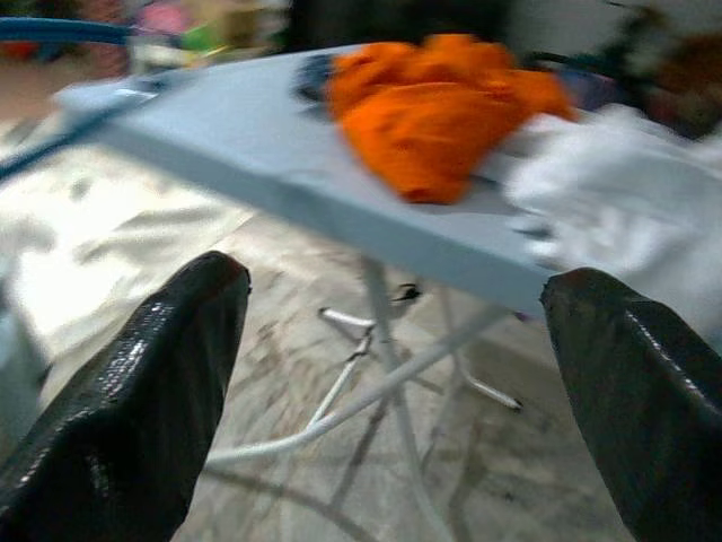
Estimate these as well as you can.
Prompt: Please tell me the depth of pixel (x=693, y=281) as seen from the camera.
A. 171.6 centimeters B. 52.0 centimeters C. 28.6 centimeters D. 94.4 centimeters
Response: C

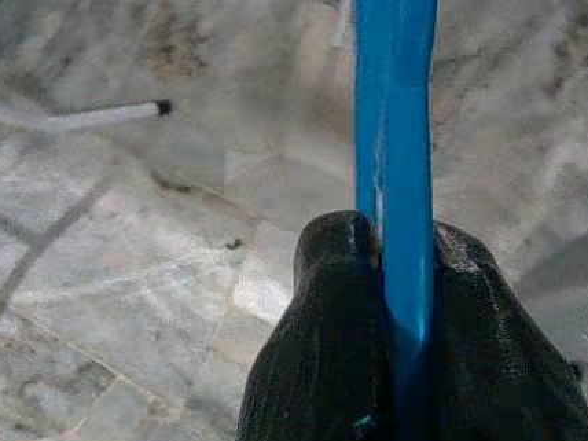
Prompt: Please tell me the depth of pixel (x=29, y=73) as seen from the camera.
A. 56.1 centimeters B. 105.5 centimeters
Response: B

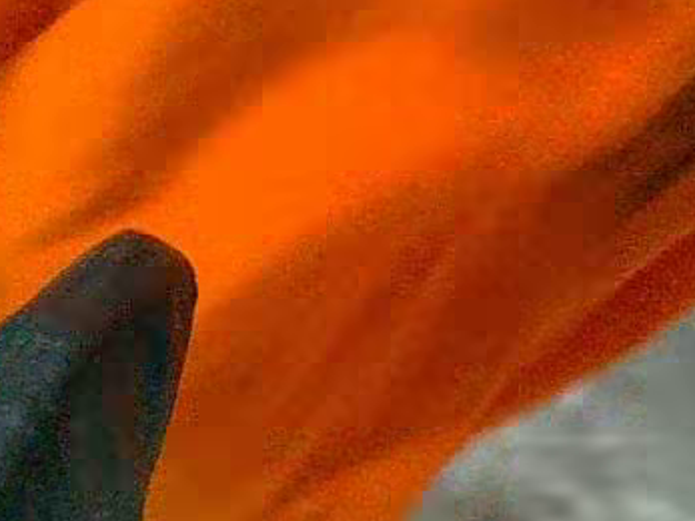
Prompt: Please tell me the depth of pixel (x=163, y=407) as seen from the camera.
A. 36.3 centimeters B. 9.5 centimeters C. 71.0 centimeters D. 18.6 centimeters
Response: B

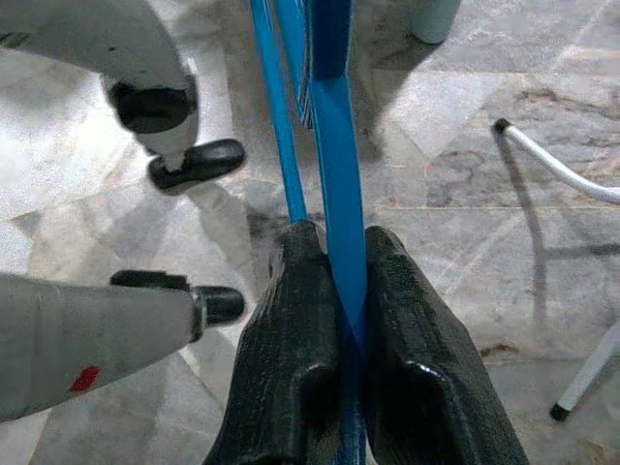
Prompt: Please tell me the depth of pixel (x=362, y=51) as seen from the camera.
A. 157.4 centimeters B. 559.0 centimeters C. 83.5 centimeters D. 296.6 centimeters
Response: C

